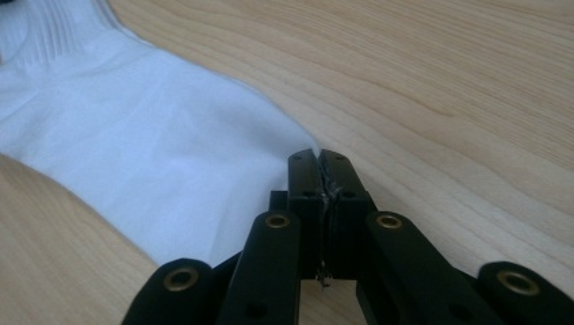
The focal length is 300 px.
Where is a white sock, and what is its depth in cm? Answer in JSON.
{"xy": [160, 138], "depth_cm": 14.7}
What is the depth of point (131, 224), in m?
0.13
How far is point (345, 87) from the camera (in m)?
0.15
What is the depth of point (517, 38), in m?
0.15
